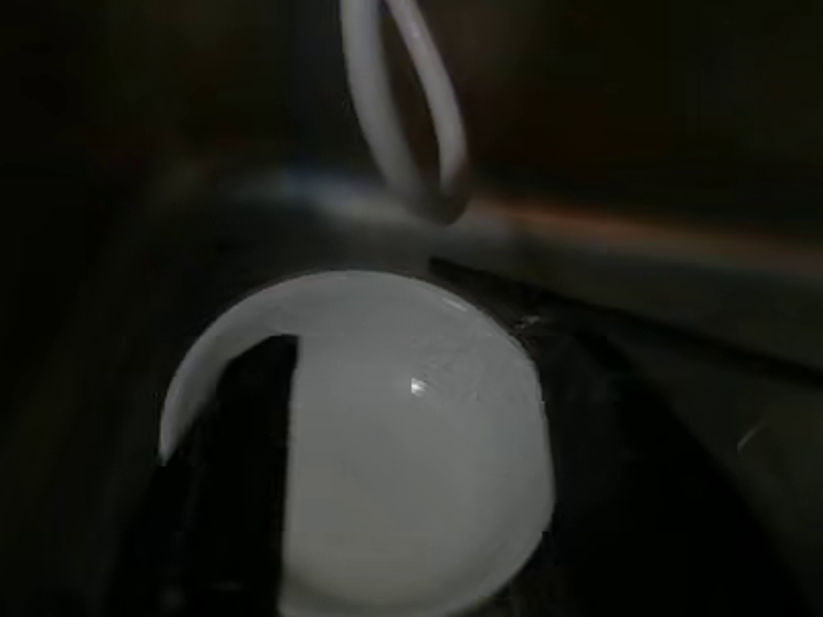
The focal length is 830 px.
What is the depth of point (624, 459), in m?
0.081
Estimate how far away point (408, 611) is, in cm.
28.3
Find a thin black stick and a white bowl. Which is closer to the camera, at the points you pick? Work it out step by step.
Thin black stick: at (671, 339), depth ≈ 38.9 cm
White bowl: at (379, 442), depth ≈ 33.5 cm
Compare the depths: 33.5 < 38.9
Answer: white bowl
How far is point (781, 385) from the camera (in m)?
0.379
